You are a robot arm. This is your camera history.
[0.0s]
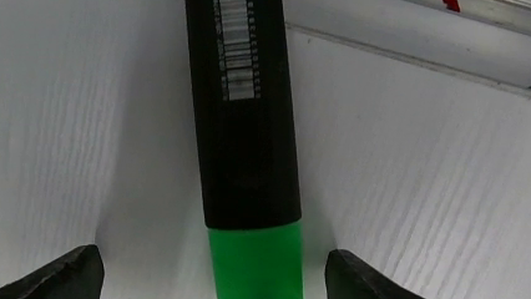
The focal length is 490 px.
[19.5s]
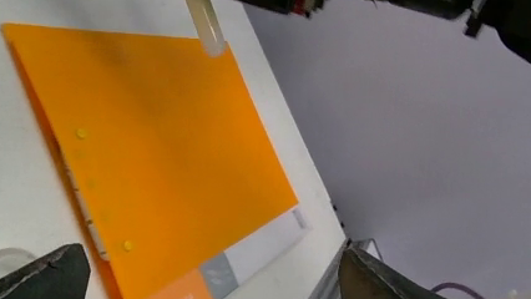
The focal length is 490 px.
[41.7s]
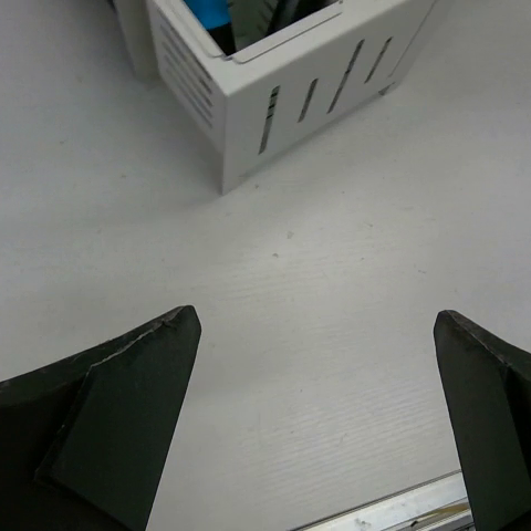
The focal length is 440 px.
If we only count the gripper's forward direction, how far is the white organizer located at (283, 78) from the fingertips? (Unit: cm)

around 13.8 cm

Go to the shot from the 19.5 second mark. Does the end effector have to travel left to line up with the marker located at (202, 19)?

yes

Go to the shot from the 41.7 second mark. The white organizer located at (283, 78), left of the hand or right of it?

left

